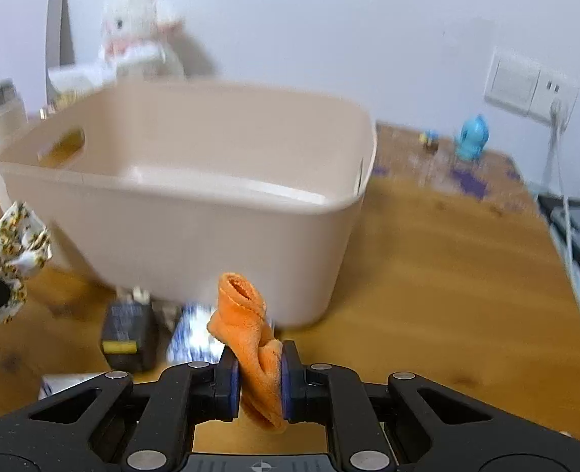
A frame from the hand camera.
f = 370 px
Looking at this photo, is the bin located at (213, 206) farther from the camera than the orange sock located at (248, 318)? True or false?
true
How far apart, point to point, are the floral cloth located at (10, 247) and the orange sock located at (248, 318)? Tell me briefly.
roughly 17.8 centimetres
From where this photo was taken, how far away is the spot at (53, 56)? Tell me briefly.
57.9 centimetres.
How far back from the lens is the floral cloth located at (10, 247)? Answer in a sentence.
The floral cloth located at (10, 247) sits about 19.5 centimetres away.
